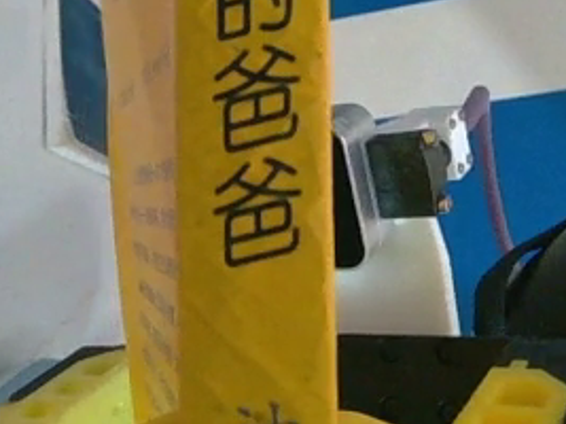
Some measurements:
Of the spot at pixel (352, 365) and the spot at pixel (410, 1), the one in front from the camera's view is the spot at pixel (352, 365).
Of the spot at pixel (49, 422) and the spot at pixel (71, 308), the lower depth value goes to the spot at pixel (49, 422).
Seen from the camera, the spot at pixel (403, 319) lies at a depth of 24 centimeters.
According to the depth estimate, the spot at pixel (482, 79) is 79 centimeters from the camera.
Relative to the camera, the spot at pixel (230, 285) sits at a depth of 6 centimeters.
